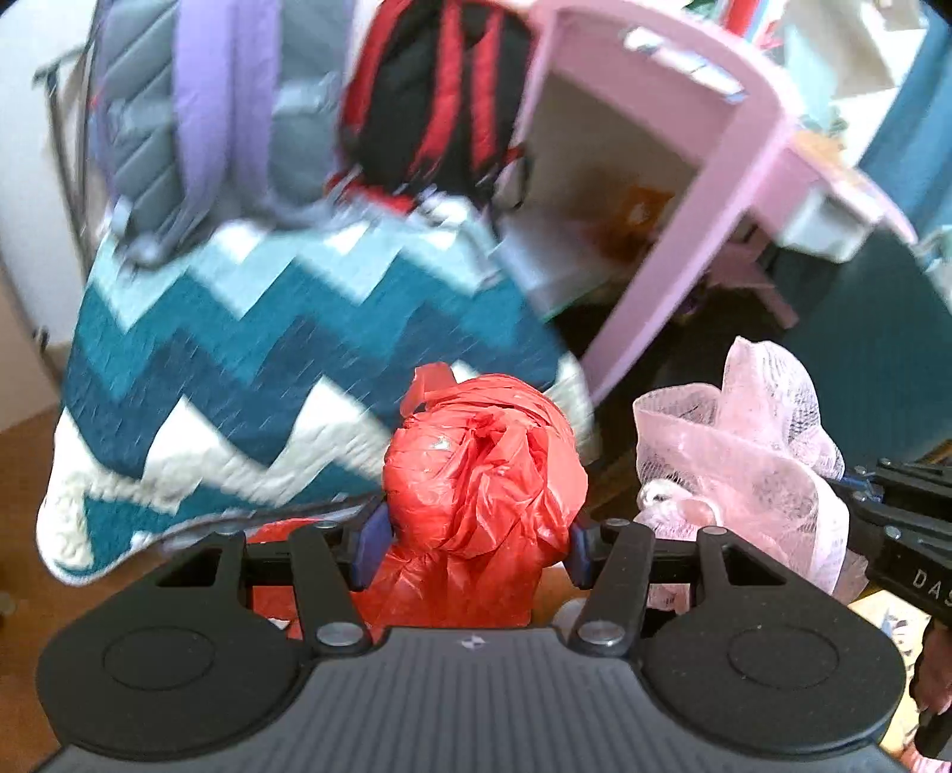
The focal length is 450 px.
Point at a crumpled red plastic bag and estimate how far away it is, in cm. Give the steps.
Location: (482, 470)
Endpoints: (385, 493), (568, 538)
Span in pixels = √((568 − 385)² + (538 − 493)²) = 188 px
Real span ≈ 5.4 cm
Distance = focal length × real span / span in pixels = 450 × 5.4 / 188 = 12.9 cm
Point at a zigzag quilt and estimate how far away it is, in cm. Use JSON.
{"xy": [268, 369], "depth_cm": 42.3}
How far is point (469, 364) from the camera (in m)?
0.500
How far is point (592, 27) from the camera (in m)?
0.474
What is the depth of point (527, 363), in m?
0.524
